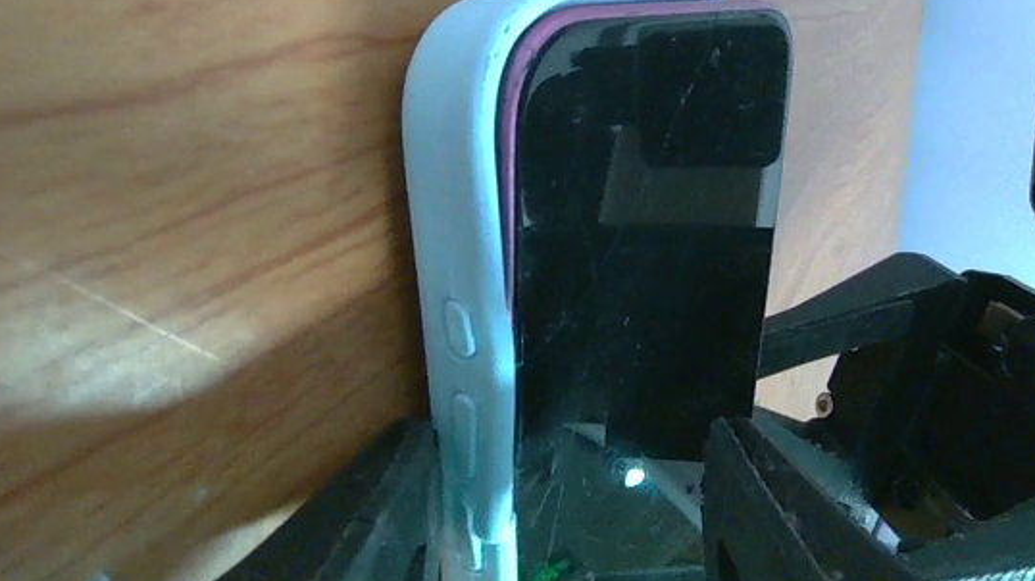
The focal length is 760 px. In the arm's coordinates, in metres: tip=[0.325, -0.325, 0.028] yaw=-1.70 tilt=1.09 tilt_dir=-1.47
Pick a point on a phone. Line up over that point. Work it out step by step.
Phone: at (645, 247)
Spot straight below the gripper: (565, 464)
Offset right in the image ≈ 0.010 m
Offset up in the image ≈ 0.027 m
Image right, in the arm's axes = (cos(yaw), sin(yaw)) = (cos(-1.70), sin(-1.70)) = (-0.129, -0.992)
Image up, in the arm's axes = (-sin(yaw), cos(yaw)) = (0.992, -0.129)
Move = offset right × image right + offset up × image up = 0.010 × (-0.129, -0.992) + 0.027 × (0.992, -0.129) = (0.025, -0.013) m
New position = tip + move = (0.325, -0.325) + (0.025, -0.013) = (0.350, -0.338) m
Length of the move = √(0.025² + (-0.013)²) = 0.028 m
Lined up before moving (within 0.02 m)? 0.028 ≥ 0.02, so no
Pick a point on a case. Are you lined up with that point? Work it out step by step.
Case: at (456, 304)
Spot straight below the gripper: (565, 464)
Offset right in the image ≈ -0.011 m
Offset up in the image ≈ 0.024 m
Image right, in the arm's axes = (cos(yaw), sin(yaw)) = (cos(-1.70), sin(-1.70)) = (-0.129, -0.992)
Image up, in the arm's axes = (-sin(yaw), cos(yaw)) = (0.992, -0.129)
Move = offset right × image right + offset up × image up = -0.011 × (-0.129, -0.992) + 0.024 × (0.992, -0.129) = (0.025, 0.008) m
New position = tip + move = (0.325, -0.325) + (0.025, 0.008) = (0.350, -0.317) m
Length of the move = √(0.025² + 0.008²) = 0.026 m
Lined up (within 0.02 m)? 0.026 ≥ 0.02, so no
